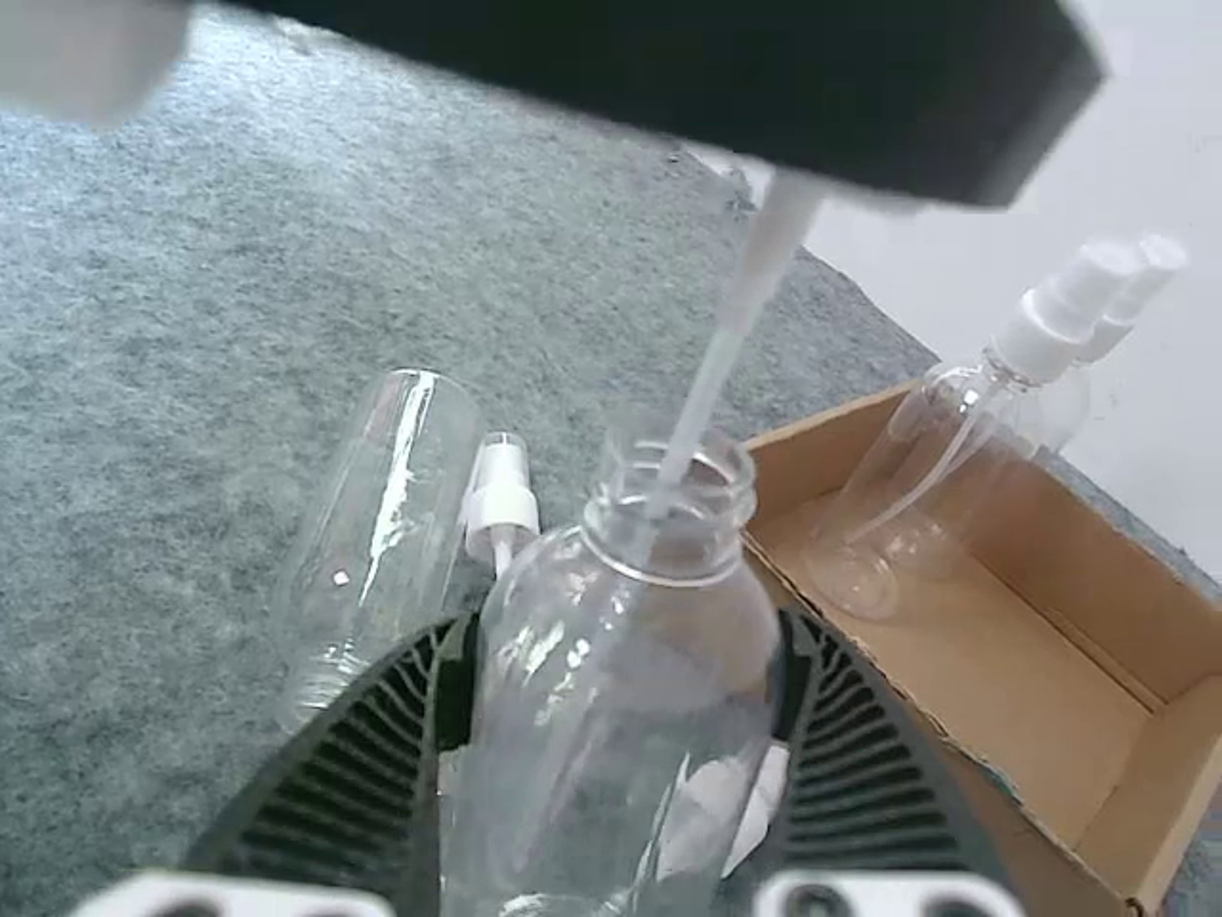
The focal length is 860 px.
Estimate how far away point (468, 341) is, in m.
0.34
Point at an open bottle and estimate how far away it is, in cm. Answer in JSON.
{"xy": [615, 726], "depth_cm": 11.4}
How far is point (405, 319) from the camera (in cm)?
33.3
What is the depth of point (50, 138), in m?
0.33
